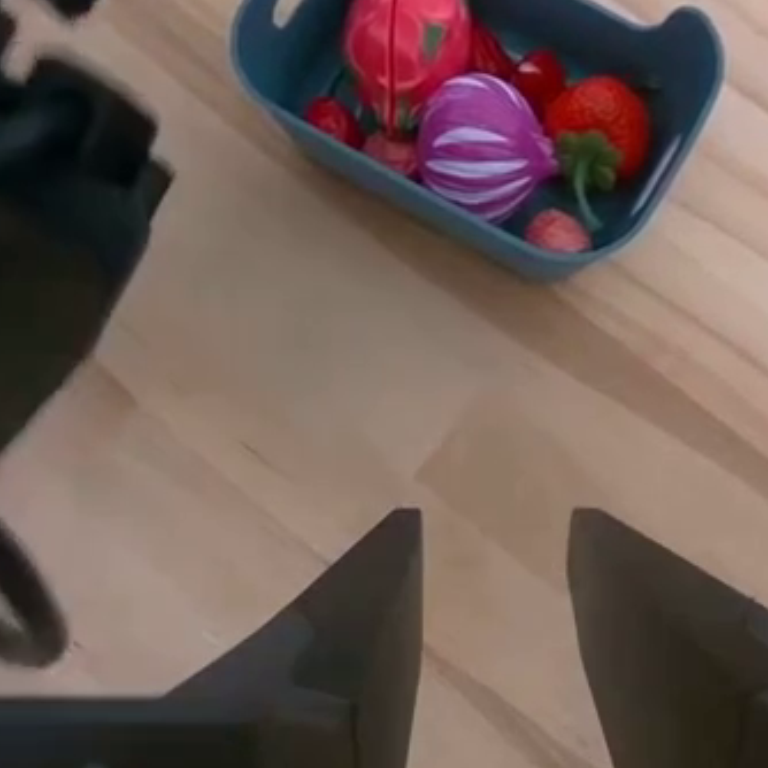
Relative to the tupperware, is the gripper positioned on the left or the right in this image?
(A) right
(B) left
B
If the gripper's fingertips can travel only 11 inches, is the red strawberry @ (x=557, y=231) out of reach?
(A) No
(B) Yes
A
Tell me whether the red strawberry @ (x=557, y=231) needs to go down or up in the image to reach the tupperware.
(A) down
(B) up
B
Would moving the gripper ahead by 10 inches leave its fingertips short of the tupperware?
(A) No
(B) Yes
A
